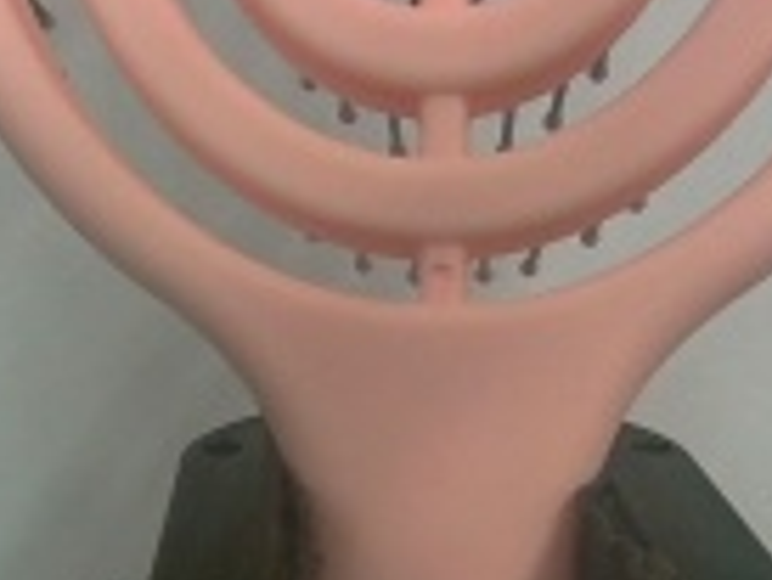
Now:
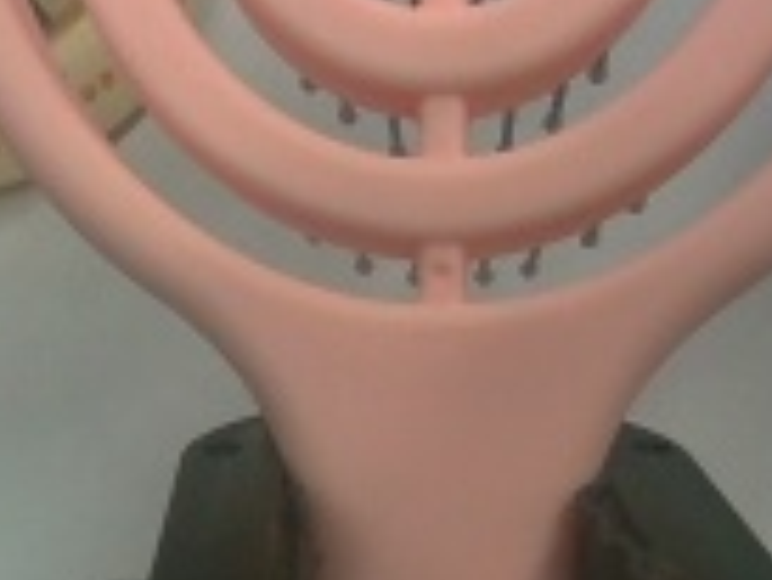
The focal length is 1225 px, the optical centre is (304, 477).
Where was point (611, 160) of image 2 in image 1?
moved
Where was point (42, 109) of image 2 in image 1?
on the gripper
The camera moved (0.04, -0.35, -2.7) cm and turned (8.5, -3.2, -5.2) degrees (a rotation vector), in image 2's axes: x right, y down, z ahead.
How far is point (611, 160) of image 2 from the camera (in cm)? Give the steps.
In image 1: it moved, so can't triangulate
Depth ≈ 7.1 cm
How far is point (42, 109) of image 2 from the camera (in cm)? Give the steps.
In image 1: it moves with the camera, so can't triangulate
Depth ≈ 7.5 cm
